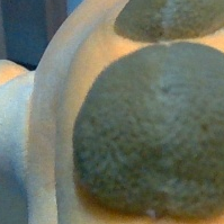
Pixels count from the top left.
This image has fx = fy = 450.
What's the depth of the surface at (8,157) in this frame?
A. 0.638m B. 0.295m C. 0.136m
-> C.
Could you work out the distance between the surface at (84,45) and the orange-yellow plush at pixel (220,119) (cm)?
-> 3.0cm
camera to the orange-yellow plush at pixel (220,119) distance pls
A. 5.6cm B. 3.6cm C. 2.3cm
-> A.
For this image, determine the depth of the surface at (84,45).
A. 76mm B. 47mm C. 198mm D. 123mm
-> A.
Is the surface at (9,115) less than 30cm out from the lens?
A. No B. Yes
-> B.
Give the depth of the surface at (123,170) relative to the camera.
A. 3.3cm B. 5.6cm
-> B.
